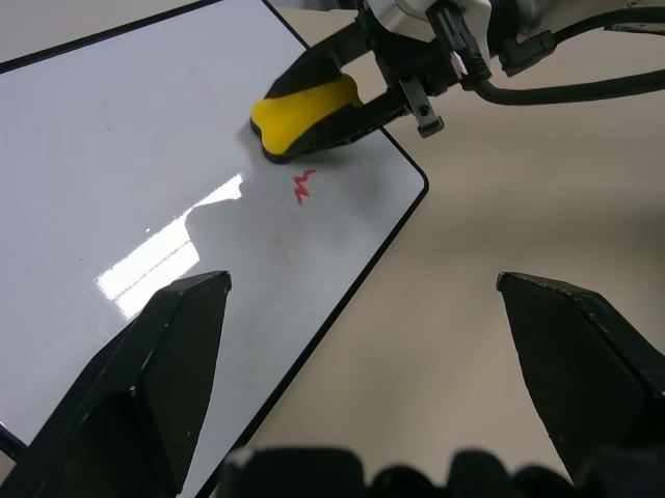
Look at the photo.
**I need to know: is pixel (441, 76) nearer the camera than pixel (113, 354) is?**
no

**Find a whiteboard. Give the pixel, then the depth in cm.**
(126, 156), 19.7 centimeters

